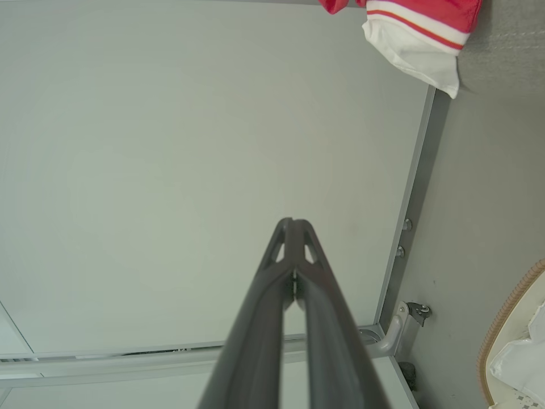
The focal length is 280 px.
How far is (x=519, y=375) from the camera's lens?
365 mm

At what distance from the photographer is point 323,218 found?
0.780 meters

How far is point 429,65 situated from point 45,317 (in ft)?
3.670

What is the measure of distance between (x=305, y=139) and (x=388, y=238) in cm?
39.6

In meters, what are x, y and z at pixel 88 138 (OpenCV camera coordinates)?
(-0.418, -0.149, 0.652)

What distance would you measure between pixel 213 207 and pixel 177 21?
0.412 meters

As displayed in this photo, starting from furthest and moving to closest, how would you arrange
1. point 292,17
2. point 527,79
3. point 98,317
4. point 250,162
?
point 98,317, point 250,162, point 292,17, point 527,79

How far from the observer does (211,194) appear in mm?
736

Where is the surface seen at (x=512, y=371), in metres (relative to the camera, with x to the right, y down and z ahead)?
(0.367, 0.253, 0.370)

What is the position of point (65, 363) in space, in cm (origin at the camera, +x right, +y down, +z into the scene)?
(-64.7, 49.3, 82.7)

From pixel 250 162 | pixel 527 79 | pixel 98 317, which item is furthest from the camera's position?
pixel 98 317

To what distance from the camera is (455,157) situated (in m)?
0.709

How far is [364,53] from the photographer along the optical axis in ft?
2.017

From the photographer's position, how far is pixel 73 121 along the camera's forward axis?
0.633 metres

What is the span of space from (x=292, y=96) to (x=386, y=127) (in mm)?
244

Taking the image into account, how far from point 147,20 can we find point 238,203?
43.3 centimetres

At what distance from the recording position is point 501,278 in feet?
1.779

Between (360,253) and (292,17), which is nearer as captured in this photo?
(292,17)

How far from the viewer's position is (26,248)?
71.6 cm

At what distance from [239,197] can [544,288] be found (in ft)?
2.041

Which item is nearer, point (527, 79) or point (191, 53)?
point (527, 79)

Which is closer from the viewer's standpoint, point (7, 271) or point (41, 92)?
point (41, 92)

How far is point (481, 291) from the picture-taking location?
1.946 feet
